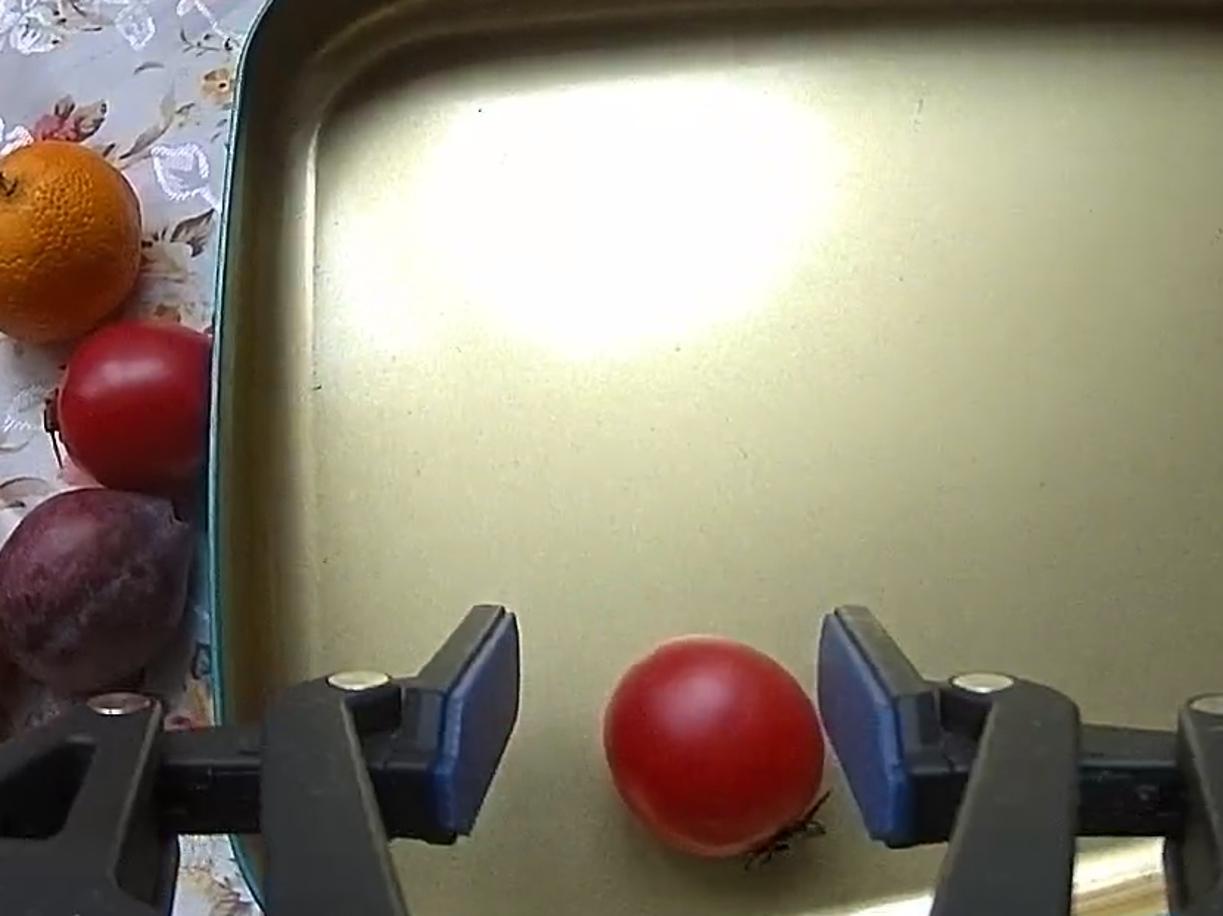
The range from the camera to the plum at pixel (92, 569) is 0.17 metres.
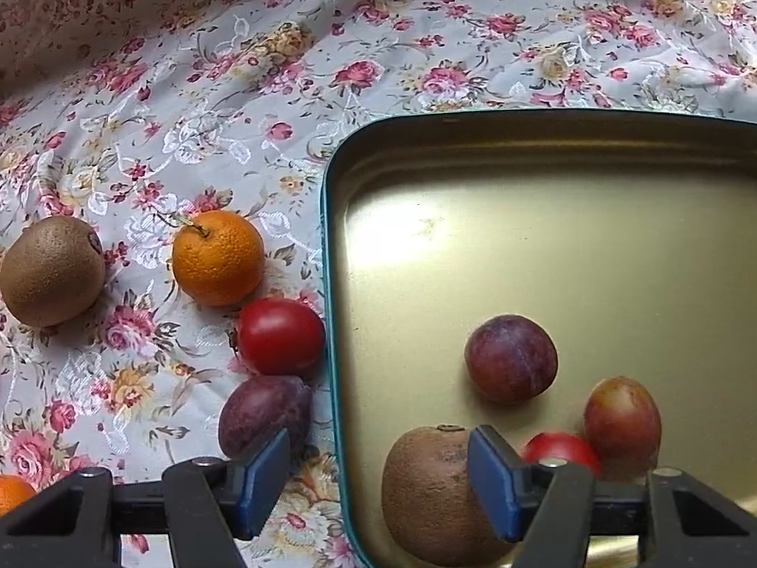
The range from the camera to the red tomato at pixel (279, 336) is 0.21 metres.
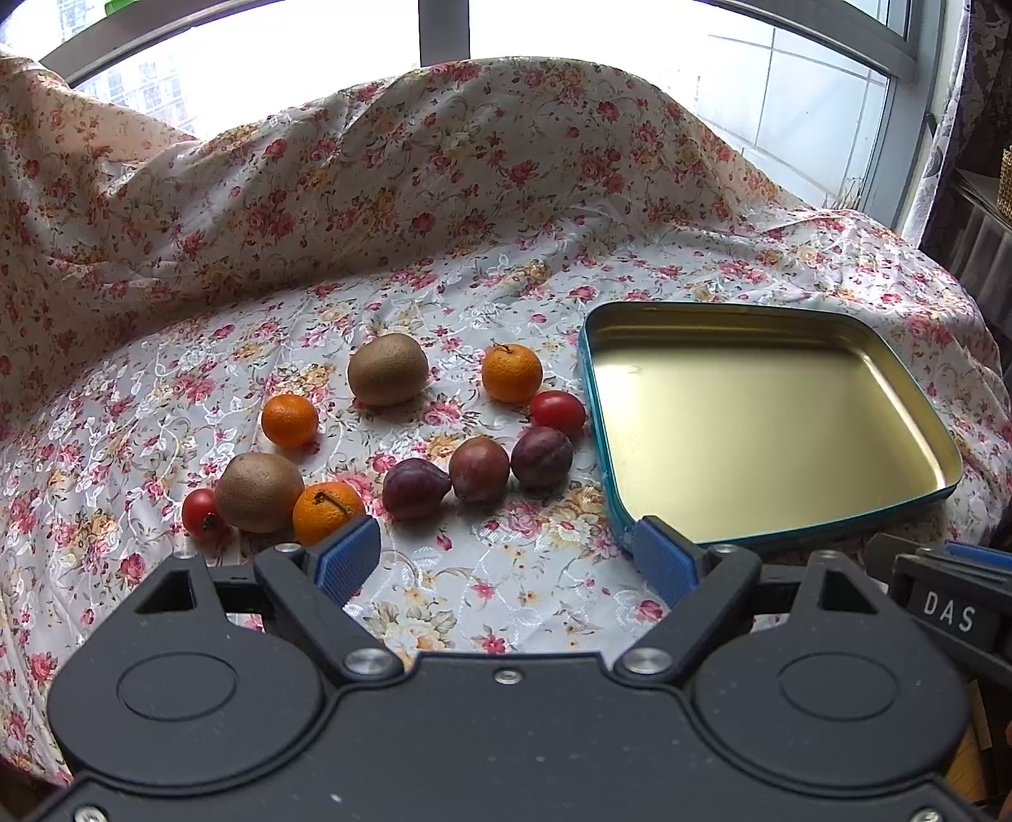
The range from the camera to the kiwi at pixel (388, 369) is 0.31 metres.
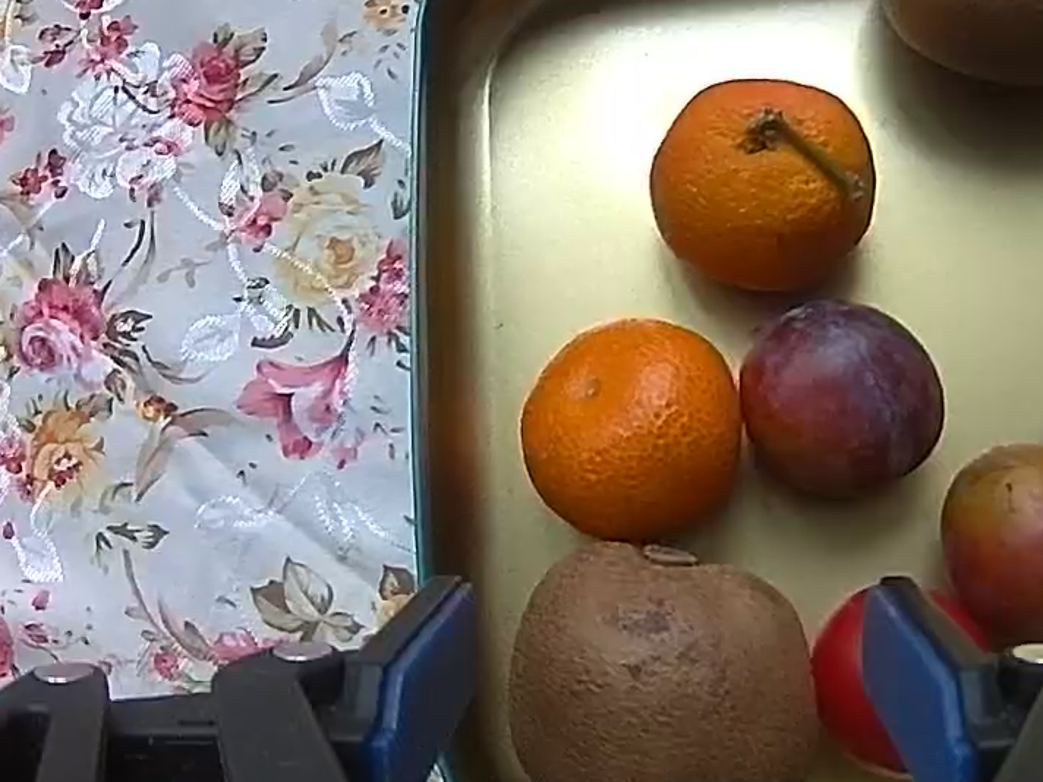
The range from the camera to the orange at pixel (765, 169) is 0.20 metres.
